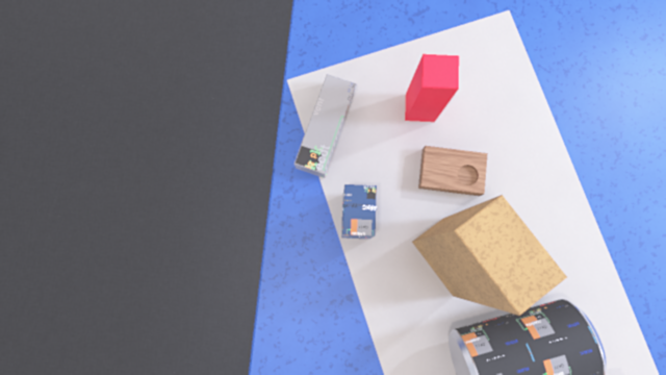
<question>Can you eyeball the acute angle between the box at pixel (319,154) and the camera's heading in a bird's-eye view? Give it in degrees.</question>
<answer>around 19 degrees</answer>
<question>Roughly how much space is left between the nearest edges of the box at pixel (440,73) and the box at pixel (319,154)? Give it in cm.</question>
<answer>around 5 centimetres</answer>
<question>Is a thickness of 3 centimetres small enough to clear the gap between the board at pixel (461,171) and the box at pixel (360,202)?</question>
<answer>yes</answer>
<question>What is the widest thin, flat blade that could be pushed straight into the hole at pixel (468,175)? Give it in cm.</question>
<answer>around 2 centimetres</answer>
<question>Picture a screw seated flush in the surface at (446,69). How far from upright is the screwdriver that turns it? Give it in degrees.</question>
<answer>around 0 degrees</answer>
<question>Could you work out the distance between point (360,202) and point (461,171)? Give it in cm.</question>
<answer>around 12 centimetres</answer>
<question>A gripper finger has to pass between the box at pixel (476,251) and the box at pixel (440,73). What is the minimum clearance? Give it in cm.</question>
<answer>around 10 centimetres</answer>
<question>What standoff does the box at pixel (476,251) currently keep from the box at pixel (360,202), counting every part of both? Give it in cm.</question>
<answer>around 4 centimetres</answer>
